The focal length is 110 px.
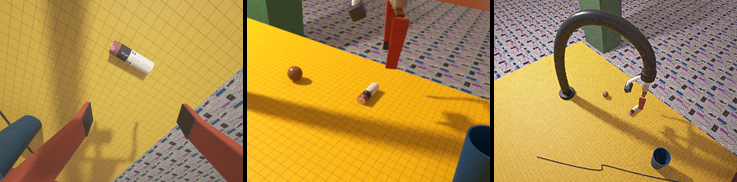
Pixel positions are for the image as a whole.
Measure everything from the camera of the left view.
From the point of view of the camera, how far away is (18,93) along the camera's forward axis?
0.219 metres

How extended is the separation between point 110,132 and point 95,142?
55 millimetres

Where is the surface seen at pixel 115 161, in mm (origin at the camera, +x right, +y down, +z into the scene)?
(-17, 208, 317)

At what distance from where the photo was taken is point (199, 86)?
0.198 meters

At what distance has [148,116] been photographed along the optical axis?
9.27 inches

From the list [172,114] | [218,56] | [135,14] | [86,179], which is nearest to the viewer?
[135,14]

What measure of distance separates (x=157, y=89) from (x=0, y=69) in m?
0.292

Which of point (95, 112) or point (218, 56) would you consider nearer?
point (218, 56)

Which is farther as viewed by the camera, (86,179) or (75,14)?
(86,179)

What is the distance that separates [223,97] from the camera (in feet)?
3.167

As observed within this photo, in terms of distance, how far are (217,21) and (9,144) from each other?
38.0cm

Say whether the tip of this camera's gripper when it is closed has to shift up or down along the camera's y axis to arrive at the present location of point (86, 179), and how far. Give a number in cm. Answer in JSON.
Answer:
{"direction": "down", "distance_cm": 28.2}

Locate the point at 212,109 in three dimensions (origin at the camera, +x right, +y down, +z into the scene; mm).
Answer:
(867, 174, 1030)

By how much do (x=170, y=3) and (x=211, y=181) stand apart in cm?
246.5

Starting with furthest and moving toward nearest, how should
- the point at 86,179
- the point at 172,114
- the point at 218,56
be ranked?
the point at 86,179, the point at 172,114, the point at 218,56

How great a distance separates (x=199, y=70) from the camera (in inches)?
7.31

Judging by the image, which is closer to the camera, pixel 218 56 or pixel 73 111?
pixel 218 56

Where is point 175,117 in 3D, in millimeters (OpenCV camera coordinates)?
(116, 57, 234)

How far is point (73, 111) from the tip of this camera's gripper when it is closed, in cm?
17.9

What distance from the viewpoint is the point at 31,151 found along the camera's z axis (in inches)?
11.93

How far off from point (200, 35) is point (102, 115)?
0.735ft

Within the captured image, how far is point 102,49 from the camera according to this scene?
0.176m

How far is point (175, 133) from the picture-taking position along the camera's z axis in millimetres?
1192

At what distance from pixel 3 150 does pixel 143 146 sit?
0.900 feet

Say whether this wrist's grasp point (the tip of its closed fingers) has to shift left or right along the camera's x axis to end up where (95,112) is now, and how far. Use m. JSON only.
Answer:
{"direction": "left", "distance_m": 0.069}

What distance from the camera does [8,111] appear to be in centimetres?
24.3

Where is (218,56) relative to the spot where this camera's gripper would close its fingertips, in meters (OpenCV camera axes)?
(0.144, -0.077, 0.070)
